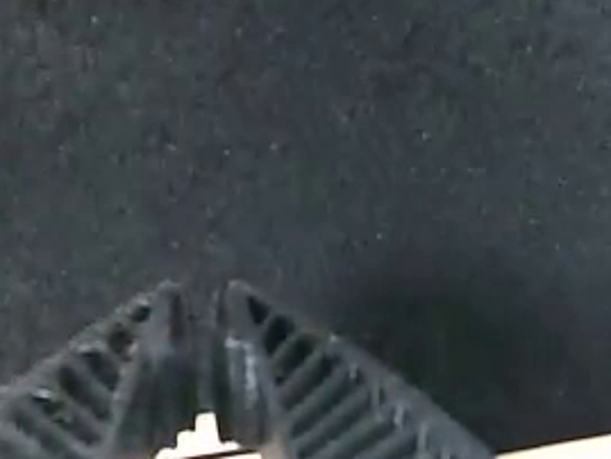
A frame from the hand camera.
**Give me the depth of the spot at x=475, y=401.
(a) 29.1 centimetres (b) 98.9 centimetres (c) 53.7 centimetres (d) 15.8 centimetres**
d

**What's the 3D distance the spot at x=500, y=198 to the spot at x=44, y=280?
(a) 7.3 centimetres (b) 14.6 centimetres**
a

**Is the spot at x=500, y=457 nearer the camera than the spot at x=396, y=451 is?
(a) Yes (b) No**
b

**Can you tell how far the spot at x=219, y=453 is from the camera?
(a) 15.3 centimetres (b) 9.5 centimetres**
a

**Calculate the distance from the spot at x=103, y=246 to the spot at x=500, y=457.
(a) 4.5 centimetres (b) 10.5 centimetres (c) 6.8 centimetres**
c

